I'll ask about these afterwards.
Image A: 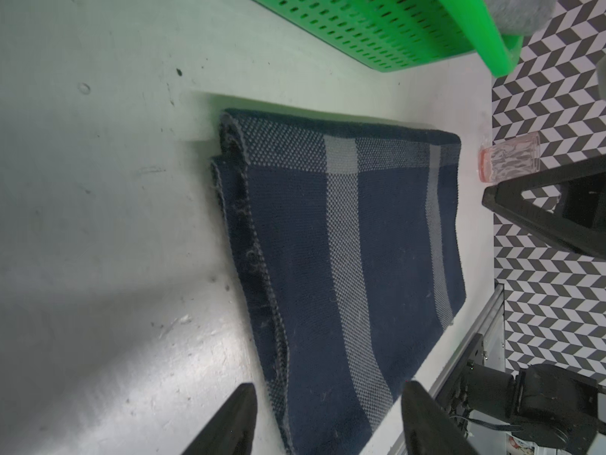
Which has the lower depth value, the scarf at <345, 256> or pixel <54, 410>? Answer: pixel <54, 410>
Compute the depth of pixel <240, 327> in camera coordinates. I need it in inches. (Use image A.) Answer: 5.9
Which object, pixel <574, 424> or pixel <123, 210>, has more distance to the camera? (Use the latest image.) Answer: pixel <574, 424>
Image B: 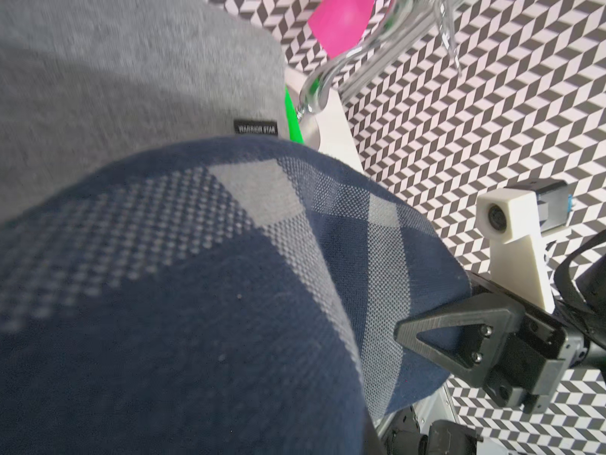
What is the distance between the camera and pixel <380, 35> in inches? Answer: 15.6
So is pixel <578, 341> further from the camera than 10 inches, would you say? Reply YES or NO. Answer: NO
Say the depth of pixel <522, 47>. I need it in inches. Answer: 20.4
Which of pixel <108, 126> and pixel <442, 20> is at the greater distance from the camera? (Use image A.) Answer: pixel <442, 20>
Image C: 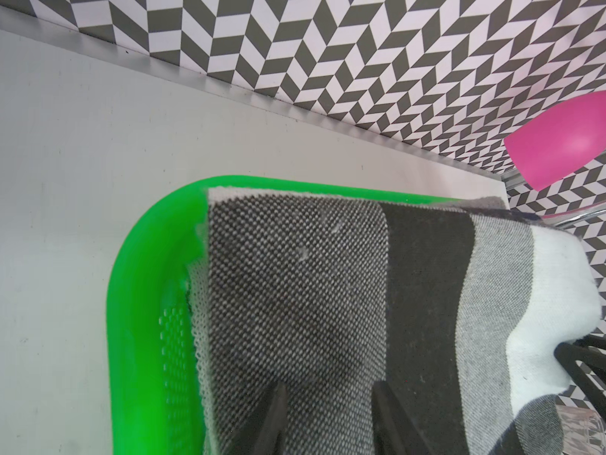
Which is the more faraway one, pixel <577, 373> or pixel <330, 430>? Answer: pixel <577, 373>
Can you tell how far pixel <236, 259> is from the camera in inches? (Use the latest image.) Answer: 3.6
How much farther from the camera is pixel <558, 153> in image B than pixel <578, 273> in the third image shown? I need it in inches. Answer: 11.3
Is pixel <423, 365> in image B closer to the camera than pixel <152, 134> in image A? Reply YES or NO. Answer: NO
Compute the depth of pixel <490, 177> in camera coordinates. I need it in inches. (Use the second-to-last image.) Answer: 23.1
